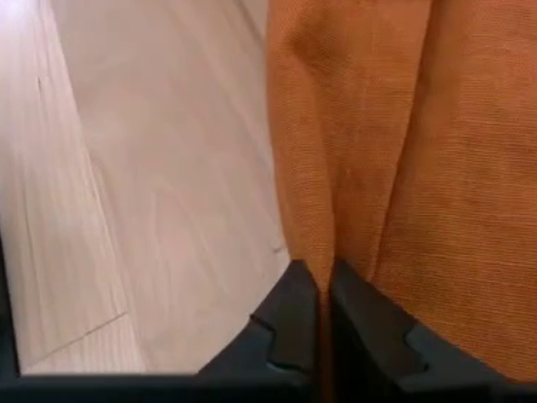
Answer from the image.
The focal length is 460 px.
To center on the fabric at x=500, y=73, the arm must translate right.
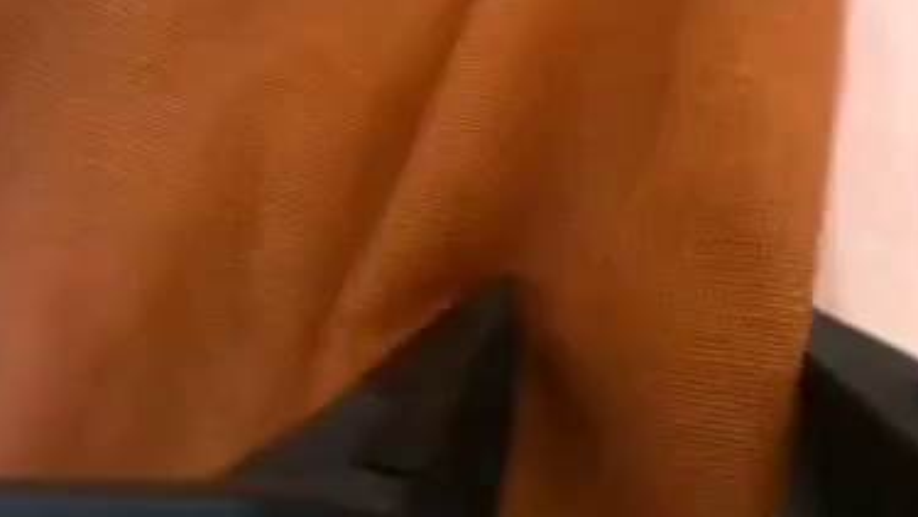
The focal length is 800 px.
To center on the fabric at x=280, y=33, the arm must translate left.
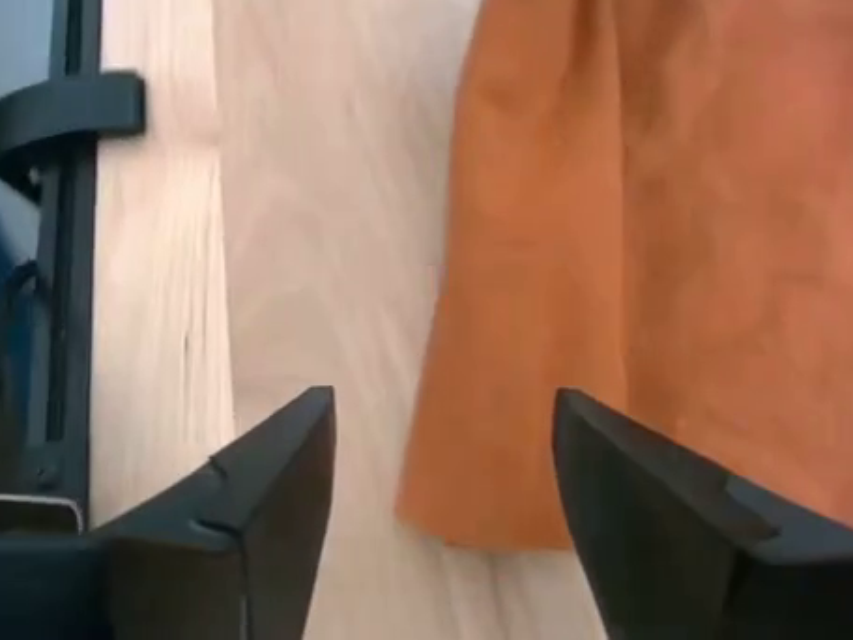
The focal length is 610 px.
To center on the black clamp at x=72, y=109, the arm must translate left.
